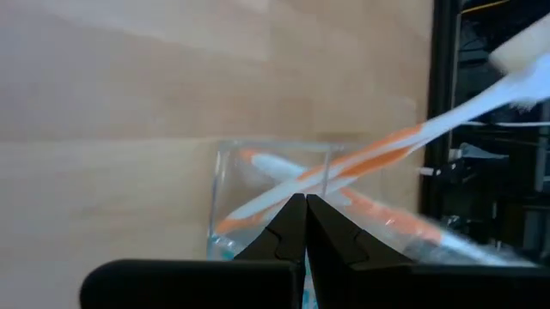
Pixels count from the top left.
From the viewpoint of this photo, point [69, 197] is 0.115 m away.
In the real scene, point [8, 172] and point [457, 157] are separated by 0.561 m, point to point.
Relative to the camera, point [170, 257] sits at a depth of 0.150 m.
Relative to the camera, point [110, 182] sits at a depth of 0.126 m.
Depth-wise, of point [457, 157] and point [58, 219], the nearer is point [58, 219].
